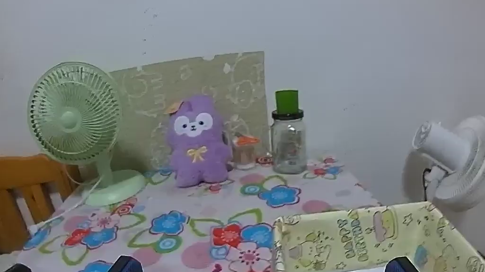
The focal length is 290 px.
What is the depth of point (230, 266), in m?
0.392
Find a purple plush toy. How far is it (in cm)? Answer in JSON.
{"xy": [200, 154], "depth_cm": 63.0}
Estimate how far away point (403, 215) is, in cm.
31.4
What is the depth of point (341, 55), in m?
0.714
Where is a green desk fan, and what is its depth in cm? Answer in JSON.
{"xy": [74, 105], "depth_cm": 46.1}
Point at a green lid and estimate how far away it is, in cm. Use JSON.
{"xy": [287, 98], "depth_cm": 61.0}
